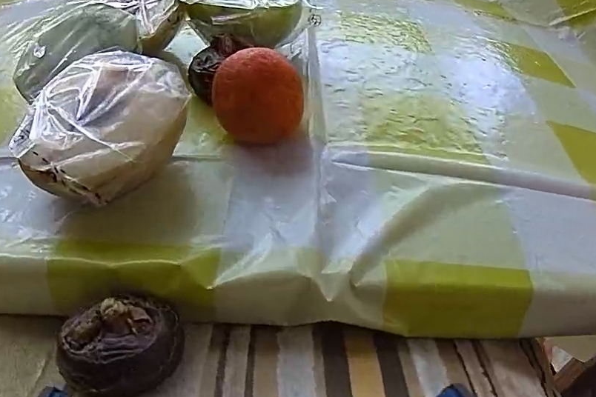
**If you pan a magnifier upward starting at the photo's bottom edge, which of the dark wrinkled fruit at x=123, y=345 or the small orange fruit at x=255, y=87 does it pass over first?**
the dark wrinkled fruit

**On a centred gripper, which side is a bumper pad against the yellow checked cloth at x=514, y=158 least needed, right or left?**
left

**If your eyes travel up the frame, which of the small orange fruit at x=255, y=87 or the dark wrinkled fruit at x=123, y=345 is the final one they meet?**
the small orange fruit

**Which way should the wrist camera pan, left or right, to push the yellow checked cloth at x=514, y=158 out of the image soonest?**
left

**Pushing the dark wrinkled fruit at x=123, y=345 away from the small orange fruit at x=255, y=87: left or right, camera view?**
left

